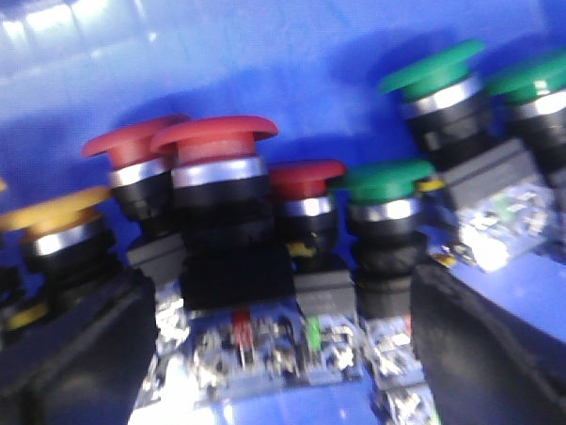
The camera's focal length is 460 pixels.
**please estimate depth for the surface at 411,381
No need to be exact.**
approximately 0.17 m

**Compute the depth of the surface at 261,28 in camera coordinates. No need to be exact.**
approximately 0.17 m

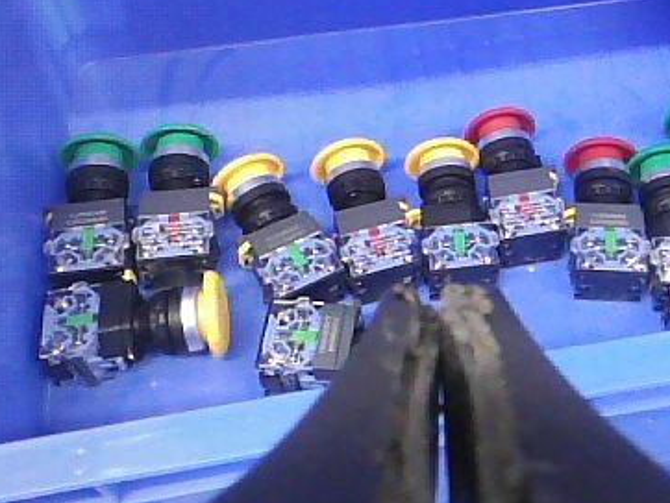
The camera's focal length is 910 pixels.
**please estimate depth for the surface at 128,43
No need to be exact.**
approximately 0.52 m

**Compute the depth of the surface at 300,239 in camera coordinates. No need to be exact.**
approximately 0.42 m

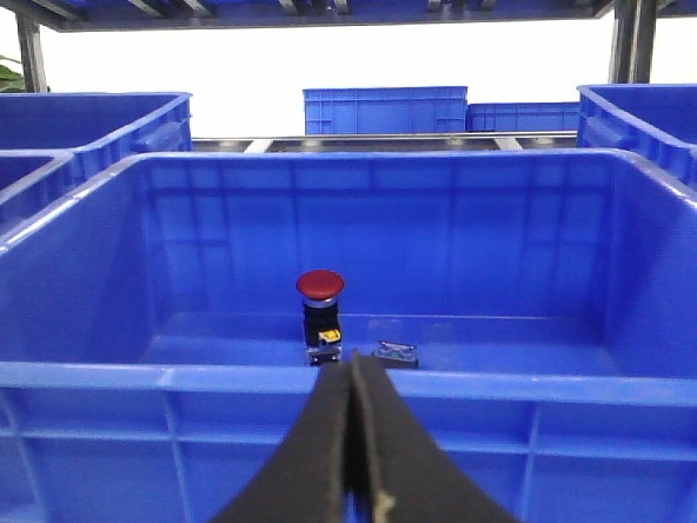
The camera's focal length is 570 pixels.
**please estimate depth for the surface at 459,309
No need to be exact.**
approximately 0.53 m

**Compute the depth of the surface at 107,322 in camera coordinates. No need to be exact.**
approximately 0.44 m

